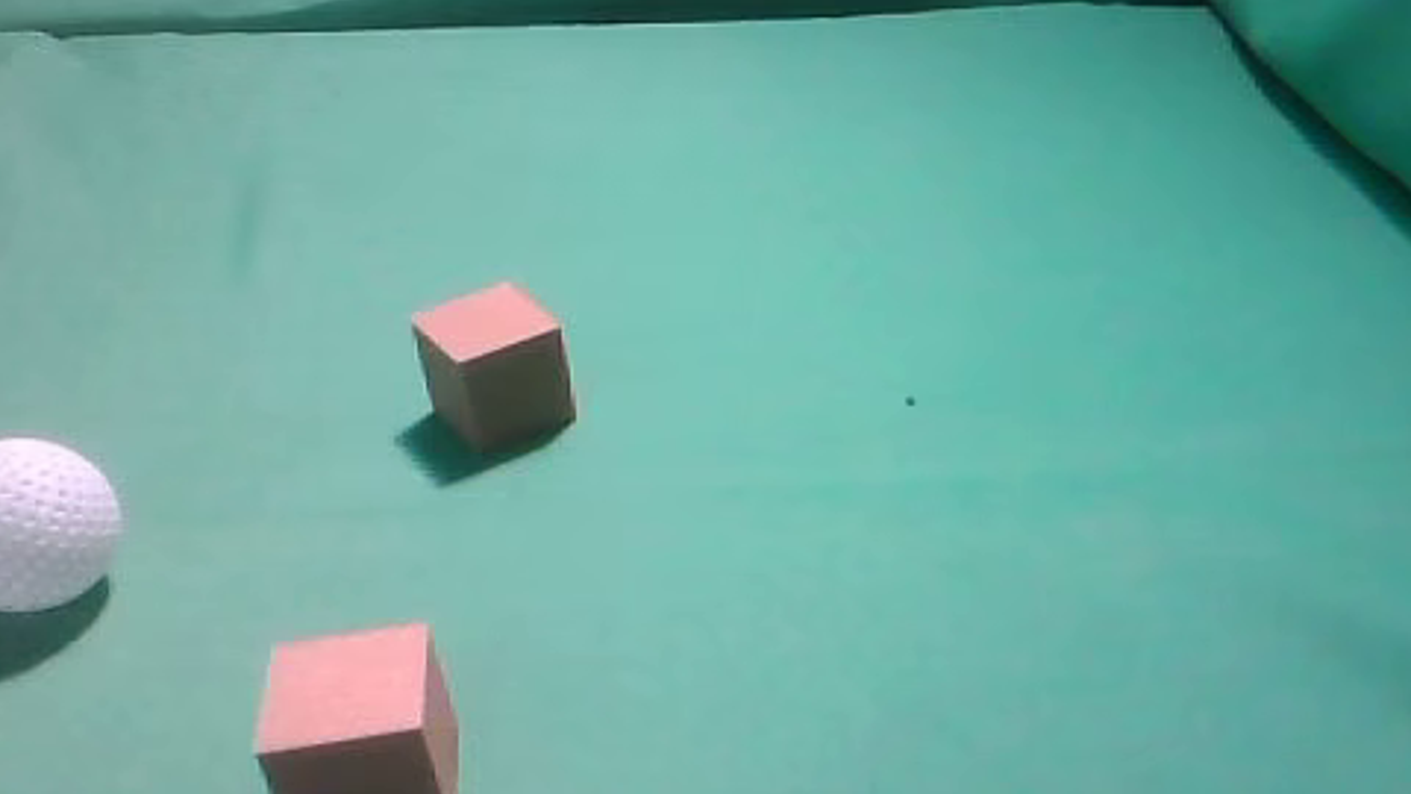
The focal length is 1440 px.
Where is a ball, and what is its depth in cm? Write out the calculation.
Position in the image: (30, 519)
Opposite edges: (44, 442), (44, 610)
Size in pixels = 610 - 442 = 168 px
Actual size ≈ 3.8 cm
Depth = focal length * actual size / size in pixels = 1440 * 3.8 / 168 = 32.6 cm
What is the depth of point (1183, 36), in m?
0.613
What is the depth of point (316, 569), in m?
0.350
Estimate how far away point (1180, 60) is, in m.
0.595
